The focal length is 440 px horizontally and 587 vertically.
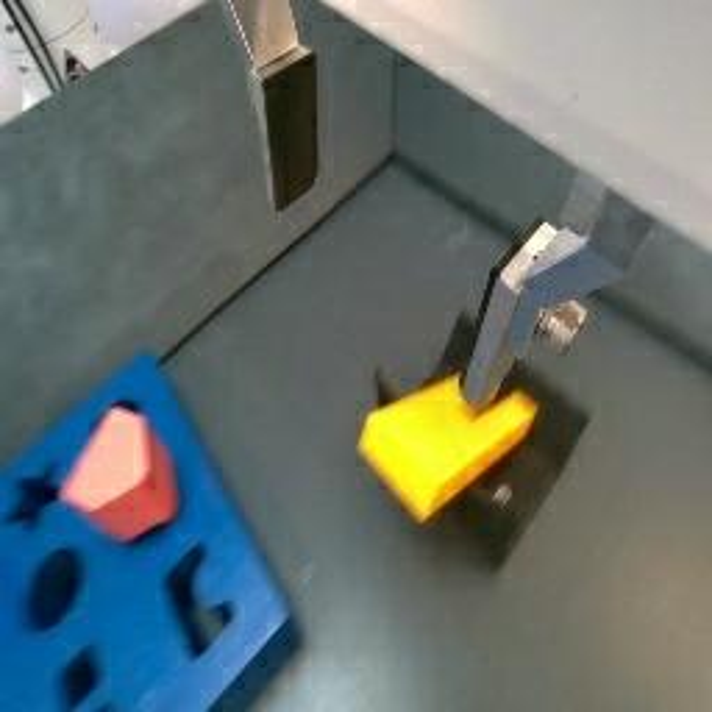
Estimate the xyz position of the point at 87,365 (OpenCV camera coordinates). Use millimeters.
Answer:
(-250, 5, 416)

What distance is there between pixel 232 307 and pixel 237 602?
0.26 m

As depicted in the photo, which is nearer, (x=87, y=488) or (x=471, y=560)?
(x=87, y=488)

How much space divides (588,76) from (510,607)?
0.984ft

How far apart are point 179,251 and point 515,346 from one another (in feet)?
1.33

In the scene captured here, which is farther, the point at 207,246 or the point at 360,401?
the point at 207,246

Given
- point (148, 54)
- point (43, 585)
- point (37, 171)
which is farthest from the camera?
point (148, 54)

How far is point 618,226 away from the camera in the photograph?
0.09 meters

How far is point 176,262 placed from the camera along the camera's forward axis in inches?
17.56

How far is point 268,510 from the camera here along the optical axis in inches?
14.17

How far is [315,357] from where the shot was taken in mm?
426

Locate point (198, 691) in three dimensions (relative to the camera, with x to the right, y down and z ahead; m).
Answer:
(-0.089, 0.149, 0.258)

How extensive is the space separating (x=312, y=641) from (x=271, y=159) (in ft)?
0.84

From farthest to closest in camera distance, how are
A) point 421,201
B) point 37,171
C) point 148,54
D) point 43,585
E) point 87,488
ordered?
point 421,201
point 148,54
point 37,171
point 43,585
point 87,488

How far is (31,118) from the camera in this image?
1.295 feet

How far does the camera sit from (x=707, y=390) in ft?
1.16

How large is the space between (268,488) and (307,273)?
191 millimetres

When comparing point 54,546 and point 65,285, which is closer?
point 54,546

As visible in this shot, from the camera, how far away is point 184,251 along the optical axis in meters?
0.45

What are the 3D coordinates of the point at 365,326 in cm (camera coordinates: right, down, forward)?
(1.8, -2.4, 43.6)

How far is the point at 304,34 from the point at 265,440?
350 mm

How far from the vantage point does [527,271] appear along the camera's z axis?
0.348ft

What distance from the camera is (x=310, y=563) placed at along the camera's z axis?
0.34 meters
